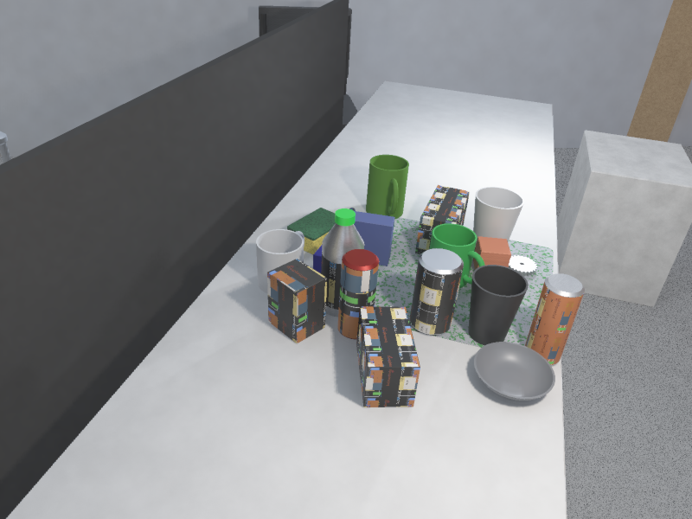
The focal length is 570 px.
Query: Please tell me the depth of point (382, 253) as seen from the camera. [millimeters] Format: JSON
Result: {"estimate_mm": 1014}
Query: Please tell me the depth of the box at (297, 300) as seen from the camera. [millimeters] Format: JSON
Result: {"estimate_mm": 798}
Query: Please tell me the depth of the cup at (494, 216) as seen from the camera. [millimeters] Format: JSON
Result: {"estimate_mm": 1023}
Query: Please tell me the depth of point (476, 337) as seen from the camera. [millimeters] Format: JSON
Result: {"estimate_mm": 865}
Query: Please tell me the depth of the can at (356, 288) as seen from the camera. [millimeters] Format: JSON
Result: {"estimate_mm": 802}
Query: Please tell me the depth of point (452, 283) as seen from the camera. [millimeters] Format: JSON
Result: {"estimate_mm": 822}
